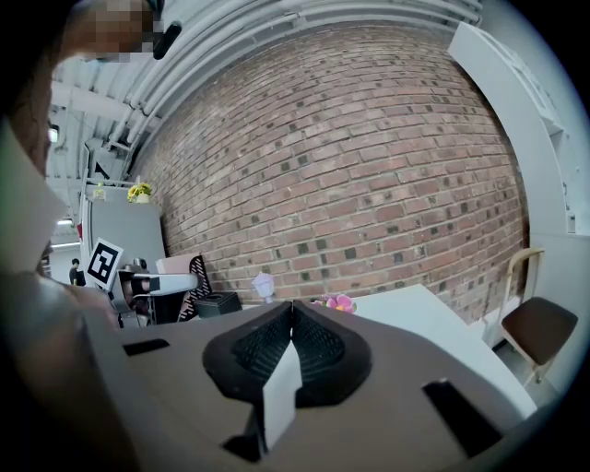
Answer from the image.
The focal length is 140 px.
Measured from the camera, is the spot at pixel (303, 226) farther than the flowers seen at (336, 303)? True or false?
True.
